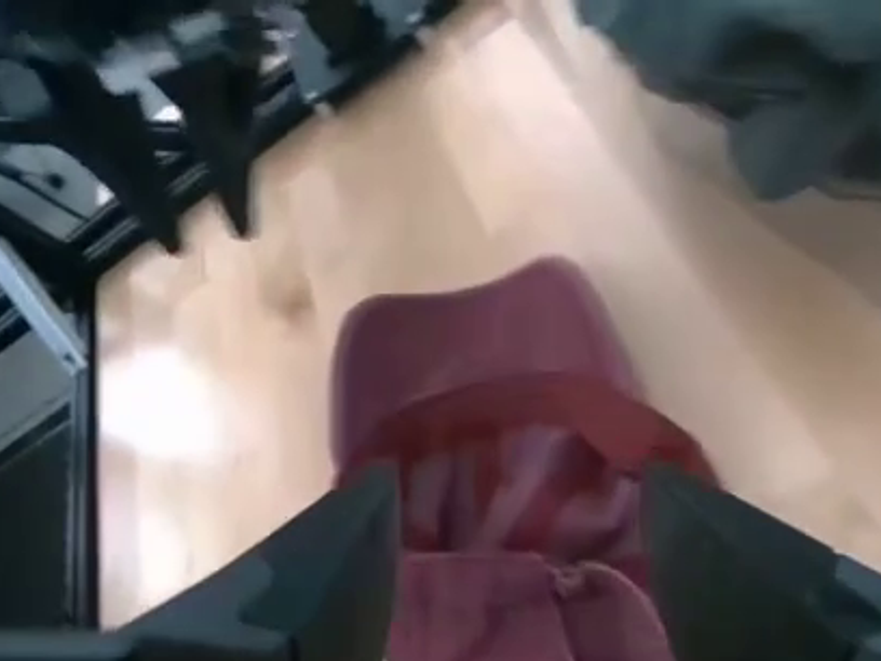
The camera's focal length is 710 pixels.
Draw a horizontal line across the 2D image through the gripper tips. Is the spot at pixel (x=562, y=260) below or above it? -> above
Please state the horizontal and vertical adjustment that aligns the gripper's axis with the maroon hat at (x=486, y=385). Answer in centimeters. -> 0.6 cm to the right / 8.9 cm down
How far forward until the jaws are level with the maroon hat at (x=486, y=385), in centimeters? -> 28.5 cm
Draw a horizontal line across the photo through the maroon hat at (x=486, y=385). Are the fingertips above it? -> no
